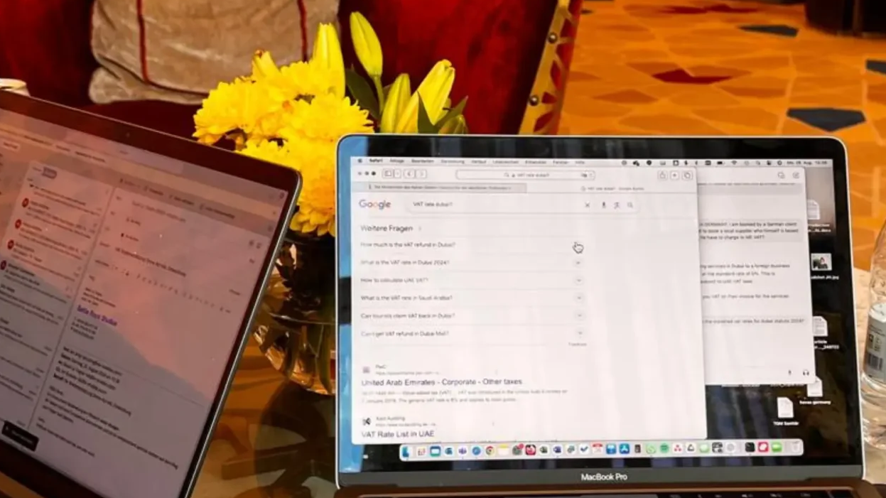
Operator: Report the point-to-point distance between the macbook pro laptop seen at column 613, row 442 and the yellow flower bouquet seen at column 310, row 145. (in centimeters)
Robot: 24.9 cm.
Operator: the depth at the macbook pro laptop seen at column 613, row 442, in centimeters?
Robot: 92.5 cm.
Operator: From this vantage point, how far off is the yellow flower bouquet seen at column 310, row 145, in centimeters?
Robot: 100.8 cm.
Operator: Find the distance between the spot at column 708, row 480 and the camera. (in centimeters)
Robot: 93.0 cm.
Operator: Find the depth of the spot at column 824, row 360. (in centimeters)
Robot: 93.9 cm.
